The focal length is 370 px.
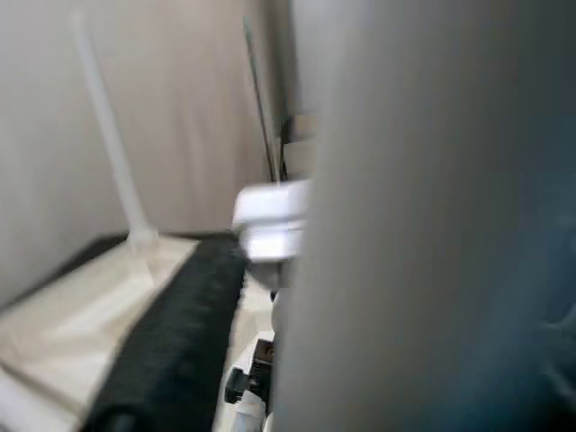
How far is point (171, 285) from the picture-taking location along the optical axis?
78mm

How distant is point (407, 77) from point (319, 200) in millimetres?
19

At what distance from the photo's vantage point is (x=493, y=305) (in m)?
0.05

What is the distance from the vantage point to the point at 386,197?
4.6 cm

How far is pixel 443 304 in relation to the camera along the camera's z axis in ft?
0.15

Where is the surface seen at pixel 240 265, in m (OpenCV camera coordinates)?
(-0.012, 0.012, 0.087)

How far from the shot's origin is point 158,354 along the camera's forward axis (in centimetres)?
6.6

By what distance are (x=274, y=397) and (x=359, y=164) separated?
4.3cm

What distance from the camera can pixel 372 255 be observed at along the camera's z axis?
48mm

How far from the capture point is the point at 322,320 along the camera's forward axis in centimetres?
5.1

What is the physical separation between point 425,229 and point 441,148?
1.0 cm

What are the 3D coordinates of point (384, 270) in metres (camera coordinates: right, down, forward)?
(0.012, 0.007, 0.047)

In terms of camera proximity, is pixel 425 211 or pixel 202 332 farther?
pixel 202 332

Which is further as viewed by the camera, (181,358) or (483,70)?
(181,358)

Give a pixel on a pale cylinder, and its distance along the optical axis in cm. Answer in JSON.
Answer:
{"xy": [424, 216], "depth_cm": 4.5}

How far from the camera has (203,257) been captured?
8.7 centimetres

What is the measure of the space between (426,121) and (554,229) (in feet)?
0.07
